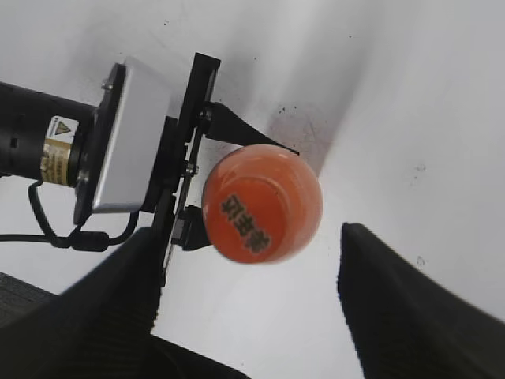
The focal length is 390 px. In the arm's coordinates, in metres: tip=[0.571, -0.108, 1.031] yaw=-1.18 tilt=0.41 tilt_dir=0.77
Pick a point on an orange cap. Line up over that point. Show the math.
Orange cap: at (262, 200)
Spot straight below the gripper: (258, 243)
Offset right in the image: about 0.001 m
Offset up in the image: about 0.015 m
Image right, in the arm's axes = (cos(yaw), sin(yaw)) = (cos(-1.18), sin(-1.18)) = (0.381, -0.925)
Image up, in the arm's axes = (-sin(yaw), cos(yaw)) = (0.925, 0.381)
Move = offset right * image right + offset up * image up = 0.001 * (0.381, -0.925) + 0.015 * (0.925, 0.381) = (0.014, 0.005) m
Target = tip + move = (0.571, -0.108) + (0.014, 0.005) = (0.585, -0.103) m
Length of the move = sqrt(0.014^2 + 0.005^2) = 0.015 m
Already lined up (within 0.02 m)? 0.015 < 0.02, so yes
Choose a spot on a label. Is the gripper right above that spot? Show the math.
Label: at (60, 134)
Spot straight below the gripper: (258, 243)
Offset right in the image: about -0.136 m
Offset up in the image: about 0.046 m
Image right, in the arm's axes = (cos(yaw), sin(yaw)) = (cos(-1.18), sin(-1.18)) = (0.381, -0.925)
Image up, in the arm's axes = (-sin(yaw), cos(yaw)) = (0.925, 0.381)
Move = offset right * image right + offset up * image up = -0.136 * (0.381, -0.925) + 0.046 * (0.925, 0.381) = (-0.009, 0.143) m
Target = tip + move = (0.571, -0.108) + (-0.009, 0.143) = (0.562, 0.035) m
Length of the move = sqrt((-0.009)^2 + 0.143^2) = 0.143 m
Lined up (within 0.02 m)? 0.143 >= 0.02, so no
